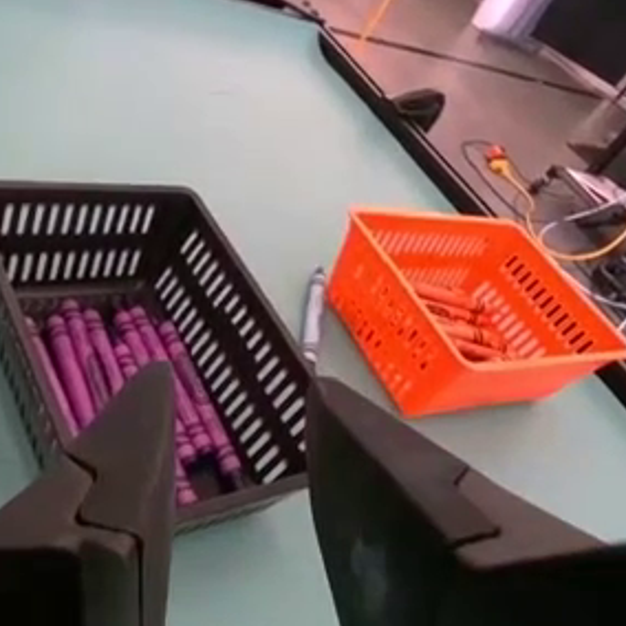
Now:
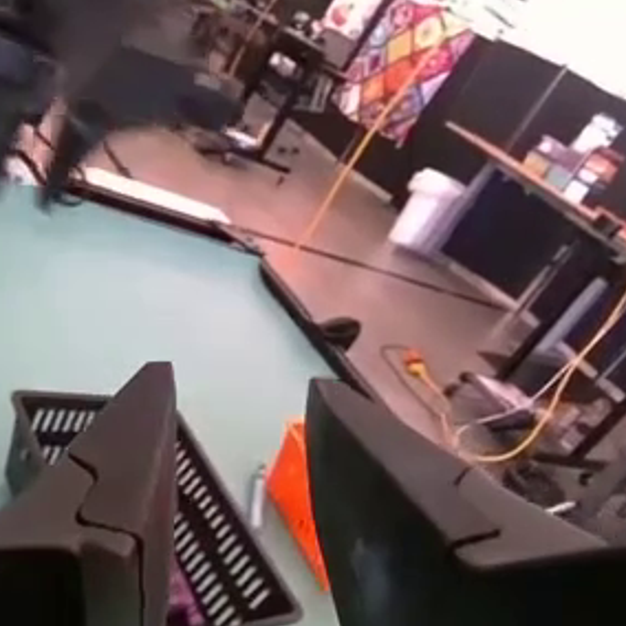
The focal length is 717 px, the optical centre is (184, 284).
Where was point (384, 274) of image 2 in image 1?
[465, 64]
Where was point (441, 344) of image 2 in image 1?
[528, 138]
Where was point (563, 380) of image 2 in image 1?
out of view
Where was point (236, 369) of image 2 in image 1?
[289, 155]
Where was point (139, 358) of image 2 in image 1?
[164, 145]
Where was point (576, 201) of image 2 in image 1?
out of view
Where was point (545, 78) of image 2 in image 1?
out of view
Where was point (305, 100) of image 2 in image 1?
out of view
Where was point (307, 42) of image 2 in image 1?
out of view
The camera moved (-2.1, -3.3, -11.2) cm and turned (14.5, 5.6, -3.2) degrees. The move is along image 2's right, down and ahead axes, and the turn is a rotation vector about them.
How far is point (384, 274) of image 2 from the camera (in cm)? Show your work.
Match in image 1: (465, 64)
Lens distortion: small
With the camera's turn undone = (465, 64) rotated by (-14.5, -5.6, 3.2) degrees = (383, 269)
Disparity in y = 269 - 274 = -5 px, too small to triangulate
Depth ≈ 447.8 cm
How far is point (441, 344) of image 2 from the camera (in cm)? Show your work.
Match in image 1: (528, 138)
Lens distortion: small
With the camera's turn undone = (528, 138) rotated by (-14.5, -5.6, 3.2) degrees = (443, 340)
Disparity in y = 340 - 344 = -4 px, too small to triangulate
Depth ≈ 385.3 cm
